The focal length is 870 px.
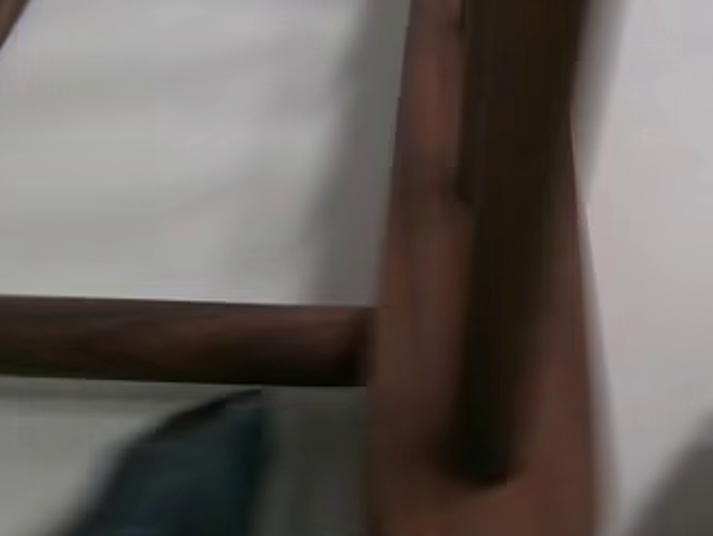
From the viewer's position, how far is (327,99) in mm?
157

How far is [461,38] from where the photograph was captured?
13.5cm

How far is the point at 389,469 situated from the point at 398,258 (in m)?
0.029

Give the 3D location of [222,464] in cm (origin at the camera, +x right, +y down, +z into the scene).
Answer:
(-1.3, 2.0, 8.7)

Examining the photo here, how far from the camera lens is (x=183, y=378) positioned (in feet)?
0.340

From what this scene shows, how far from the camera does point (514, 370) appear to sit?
0.074m

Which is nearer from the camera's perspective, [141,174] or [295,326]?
[295,326]

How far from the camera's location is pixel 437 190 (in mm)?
111

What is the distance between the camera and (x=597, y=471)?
8.3 centimetres

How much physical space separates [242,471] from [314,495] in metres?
0.011

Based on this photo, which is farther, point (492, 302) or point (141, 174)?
point (141, 174)

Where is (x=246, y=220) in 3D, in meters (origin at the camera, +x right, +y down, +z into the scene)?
(-0.016, -0.007, 0.135)

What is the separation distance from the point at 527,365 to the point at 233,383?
0.043 m

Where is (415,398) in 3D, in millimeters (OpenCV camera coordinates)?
(6, 14, 88)

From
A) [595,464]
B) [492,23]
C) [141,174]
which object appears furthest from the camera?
[141,174]

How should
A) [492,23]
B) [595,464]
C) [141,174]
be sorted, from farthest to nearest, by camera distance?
[141,174]
[595,464]
[492,23]

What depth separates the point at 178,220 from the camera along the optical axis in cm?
13.6

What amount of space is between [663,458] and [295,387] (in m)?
0.046

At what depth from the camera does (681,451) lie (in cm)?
10.1

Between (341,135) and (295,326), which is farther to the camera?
(341,135)

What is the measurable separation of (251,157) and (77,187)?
0.090ft

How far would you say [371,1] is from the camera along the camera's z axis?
0.591 feet
